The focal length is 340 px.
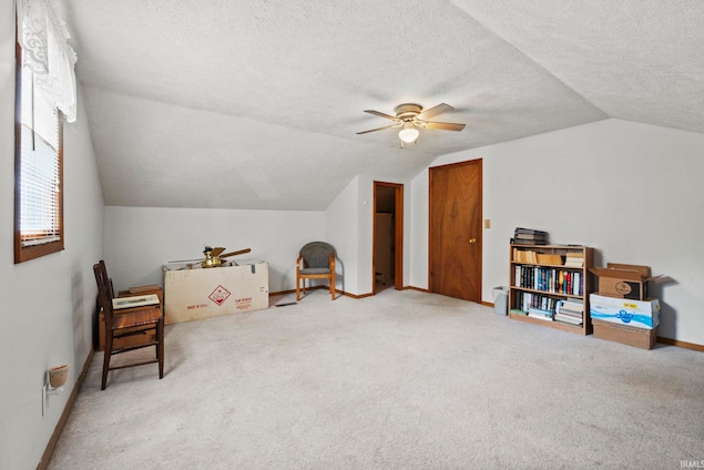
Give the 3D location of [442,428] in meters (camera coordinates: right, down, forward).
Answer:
(0.52, 1.10, 1.92)

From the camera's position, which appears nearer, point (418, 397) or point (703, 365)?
point (418, 397)

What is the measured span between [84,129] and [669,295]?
556 centimetres

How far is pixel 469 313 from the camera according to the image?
4.33 m

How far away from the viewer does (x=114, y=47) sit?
2090 mm

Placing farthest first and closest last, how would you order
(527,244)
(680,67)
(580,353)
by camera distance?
1. (527,244)
2. (580,353)
3. (680,67)

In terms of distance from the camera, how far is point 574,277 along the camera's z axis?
3.64m

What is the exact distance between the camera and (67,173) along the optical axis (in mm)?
2266

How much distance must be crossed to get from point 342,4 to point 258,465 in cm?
230

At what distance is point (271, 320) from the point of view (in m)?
3.99

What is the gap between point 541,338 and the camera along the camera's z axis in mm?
3393

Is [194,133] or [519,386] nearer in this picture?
[519,386]

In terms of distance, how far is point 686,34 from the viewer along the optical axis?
152 centimetres

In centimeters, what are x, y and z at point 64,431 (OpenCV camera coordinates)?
(-161, 110, 189)

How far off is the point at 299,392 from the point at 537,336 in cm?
253

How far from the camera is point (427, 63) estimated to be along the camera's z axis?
89.5 inches

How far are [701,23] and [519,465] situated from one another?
83.6 inches

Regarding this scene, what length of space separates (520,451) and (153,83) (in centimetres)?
344

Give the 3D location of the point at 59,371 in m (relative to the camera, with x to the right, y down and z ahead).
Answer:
(-1.44, 0.67, 1.67)

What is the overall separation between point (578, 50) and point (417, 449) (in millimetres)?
2385

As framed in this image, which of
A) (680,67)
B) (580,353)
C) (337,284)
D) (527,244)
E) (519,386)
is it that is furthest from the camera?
(337,284)

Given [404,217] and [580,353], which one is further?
[404,217]

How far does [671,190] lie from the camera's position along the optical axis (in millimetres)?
3224
